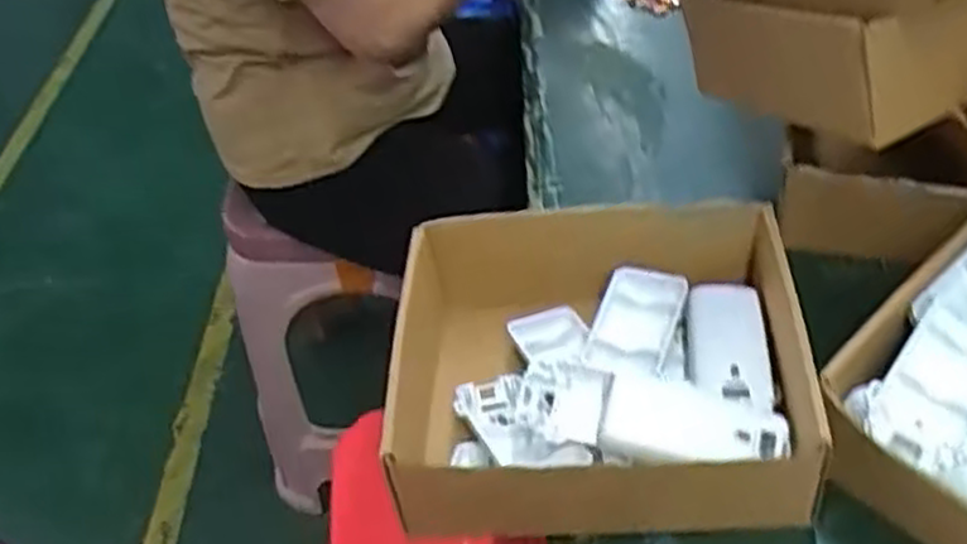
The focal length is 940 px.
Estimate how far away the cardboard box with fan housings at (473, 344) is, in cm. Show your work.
Edge pixels: (385, 394), (823, 394)
Physical size ≈ 23.7 cm
Size in pixels = 823 − 385 = 438 px
Distance from the camera = focal length × physical size / size in pixels = 940 × 23.7 / 438 = 50.9 cm
